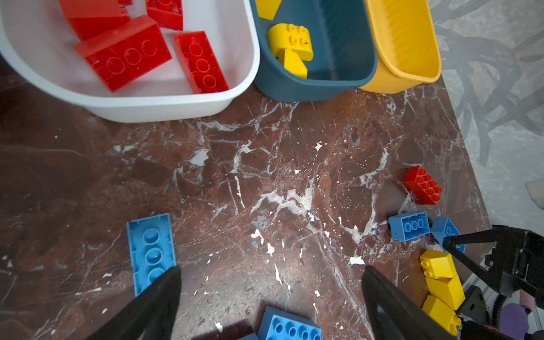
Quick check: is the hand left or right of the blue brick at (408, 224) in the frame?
Left
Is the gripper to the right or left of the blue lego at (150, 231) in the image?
Right
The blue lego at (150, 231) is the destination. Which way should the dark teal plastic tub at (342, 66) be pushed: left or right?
Left
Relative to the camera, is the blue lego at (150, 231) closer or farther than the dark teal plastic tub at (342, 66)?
Closer
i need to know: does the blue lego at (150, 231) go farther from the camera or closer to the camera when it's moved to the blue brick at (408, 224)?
Farther
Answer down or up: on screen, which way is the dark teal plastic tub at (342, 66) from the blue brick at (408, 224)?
Up
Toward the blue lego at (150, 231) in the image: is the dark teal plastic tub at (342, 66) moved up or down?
Down
